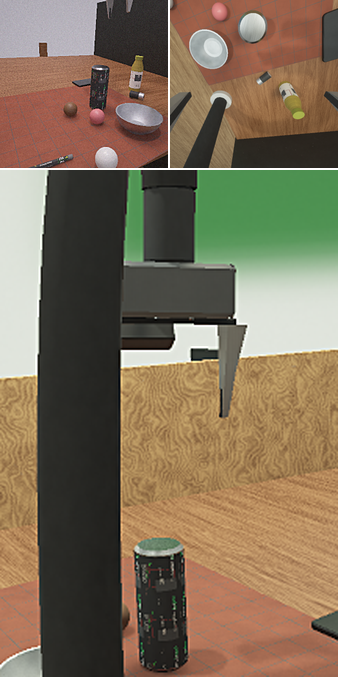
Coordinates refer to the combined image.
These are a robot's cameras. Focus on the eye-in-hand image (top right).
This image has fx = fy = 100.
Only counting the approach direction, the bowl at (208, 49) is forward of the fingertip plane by 27.8 centimeters.
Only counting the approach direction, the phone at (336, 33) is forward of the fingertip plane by 25.1 centimeters.
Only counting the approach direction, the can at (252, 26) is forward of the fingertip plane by 13.8 centimeters.
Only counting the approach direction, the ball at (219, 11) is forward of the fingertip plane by 23.7 centimeters.
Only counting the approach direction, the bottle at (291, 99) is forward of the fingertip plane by 16.7 centimeters.
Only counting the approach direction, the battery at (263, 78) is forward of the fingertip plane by 24.9 centimeters.
